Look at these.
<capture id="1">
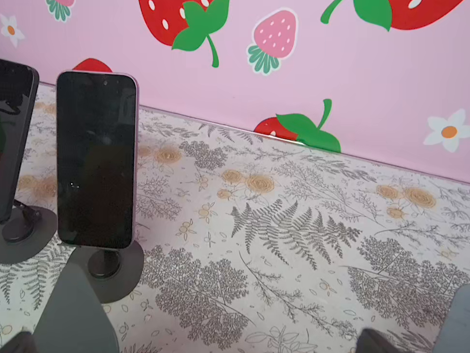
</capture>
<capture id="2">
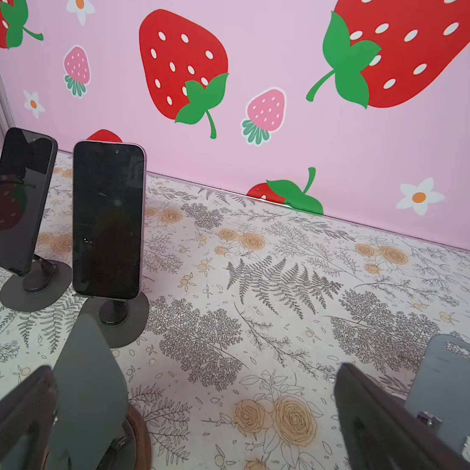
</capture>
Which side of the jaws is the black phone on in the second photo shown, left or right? Left
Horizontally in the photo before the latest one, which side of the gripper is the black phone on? Left
